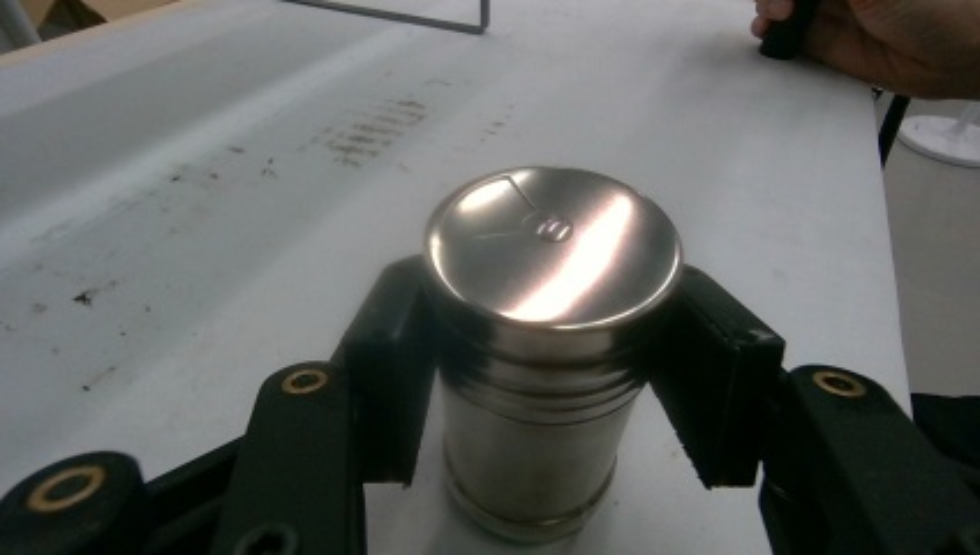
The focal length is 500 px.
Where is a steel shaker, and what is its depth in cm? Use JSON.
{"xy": [553, 246], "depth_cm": 7.2}
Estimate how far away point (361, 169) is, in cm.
23.6
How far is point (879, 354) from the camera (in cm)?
16.3
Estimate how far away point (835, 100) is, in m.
0.300
